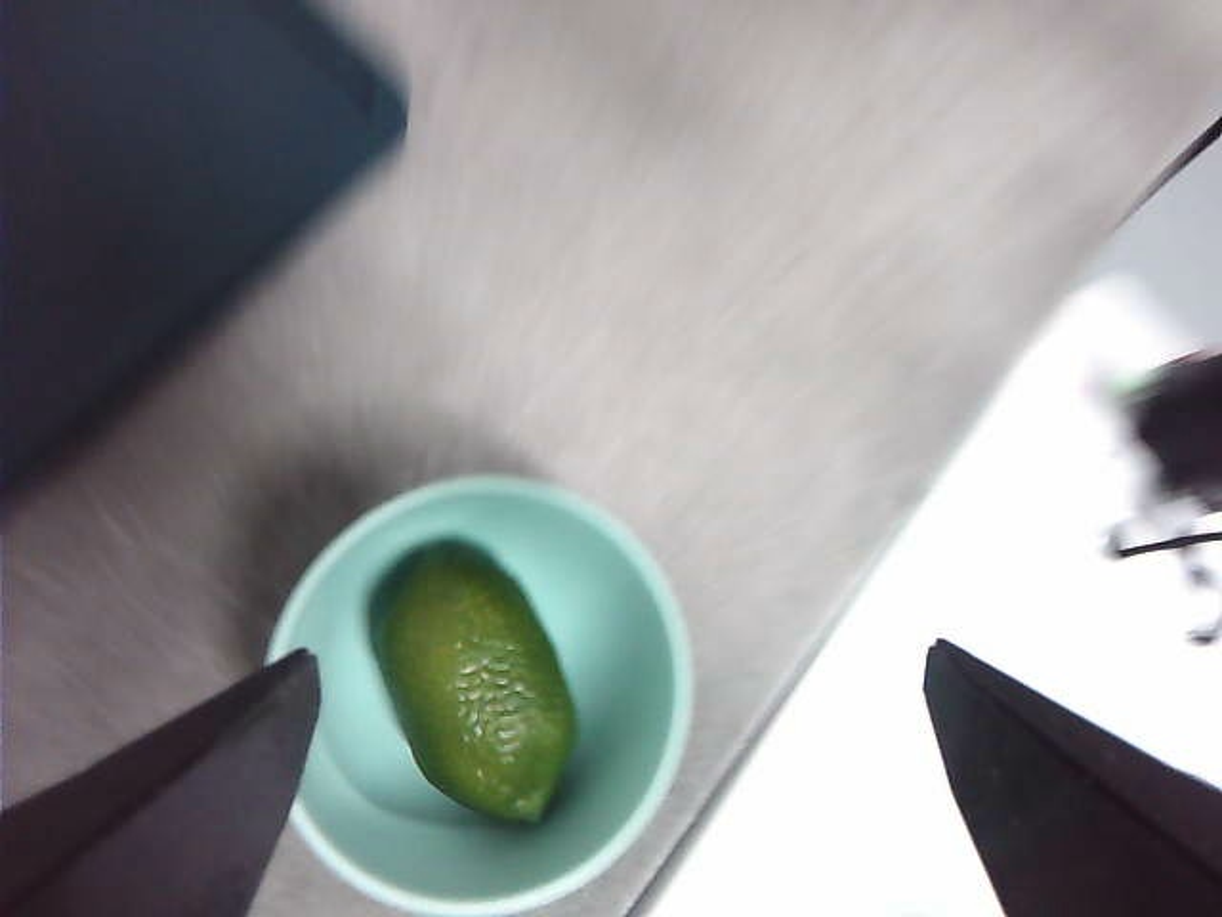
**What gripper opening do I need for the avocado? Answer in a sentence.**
The physical width of the avocado comes out to 50 mm.

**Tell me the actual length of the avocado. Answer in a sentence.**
Measured along its longest side, the avocado is about 89 mm.

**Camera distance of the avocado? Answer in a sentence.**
The avocado lies at roughly 255 mm from the camera.

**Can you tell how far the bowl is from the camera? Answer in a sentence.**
From where the picture was taken, the bowl is about 277 mm away.

